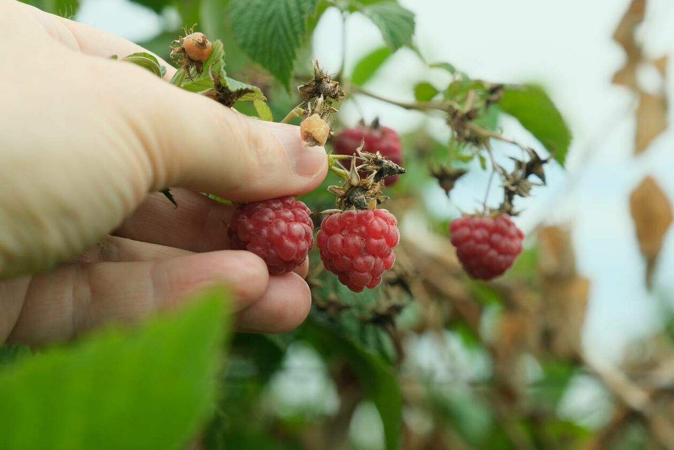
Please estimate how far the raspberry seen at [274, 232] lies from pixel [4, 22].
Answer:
approximately 77 mm
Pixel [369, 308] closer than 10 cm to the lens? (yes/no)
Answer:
no
